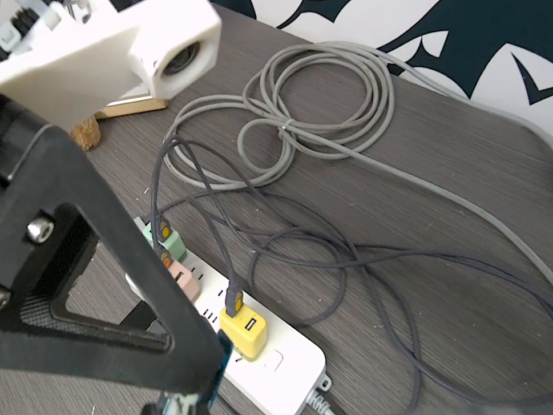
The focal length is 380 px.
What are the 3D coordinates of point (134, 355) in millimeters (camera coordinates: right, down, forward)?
(-40, 39, 103)

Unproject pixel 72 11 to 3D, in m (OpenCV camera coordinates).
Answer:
(-0.071, -0.064, 0.120)

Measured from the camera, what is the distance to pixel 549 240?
18.49 inches

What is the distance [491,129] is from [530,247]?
154 millimetres

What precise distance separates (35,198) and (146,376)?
0.056 m

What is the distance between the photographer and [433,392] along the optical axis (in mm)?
392

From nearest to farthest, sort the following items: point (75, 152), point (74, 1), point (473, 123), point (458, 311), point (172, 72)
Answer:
1. point (75, 152)
2. point (74, 1)
3. point (172, 72)
4. point (458, 311)
5. point (473, 123)

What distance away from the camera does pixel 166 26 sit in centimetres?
12.5

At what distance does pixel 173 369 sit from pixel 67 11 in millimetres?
117

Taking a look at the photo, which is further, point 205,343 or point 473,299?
point 473,299

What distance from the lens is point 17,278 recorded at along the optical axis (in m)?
0.090

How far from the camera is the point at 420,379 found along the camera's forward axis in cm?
39.4

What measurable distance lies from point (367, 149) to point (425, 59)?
6.31 inches

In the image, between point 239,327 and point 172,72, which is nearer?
point 172,72

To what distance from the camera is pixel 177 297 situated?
0.355 ft

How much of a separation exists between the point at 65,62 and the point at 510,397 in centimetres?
42.9

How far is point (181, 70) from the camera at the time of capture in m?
0.148

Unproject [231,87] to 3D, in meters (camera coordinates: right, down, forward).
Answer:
(-0.077, -0.181, 0.619)

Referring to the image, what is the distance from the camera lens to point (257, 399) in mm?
359

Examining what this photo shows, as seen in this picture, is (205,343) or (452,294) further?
(452,294)

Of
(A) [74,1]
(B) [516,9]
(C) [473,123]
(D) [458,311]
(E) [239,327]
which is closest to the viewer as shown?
(A) [74,1]

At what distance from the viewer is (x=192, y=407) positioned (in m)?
0.089

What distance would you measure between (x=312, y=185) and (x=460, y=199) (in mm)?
157
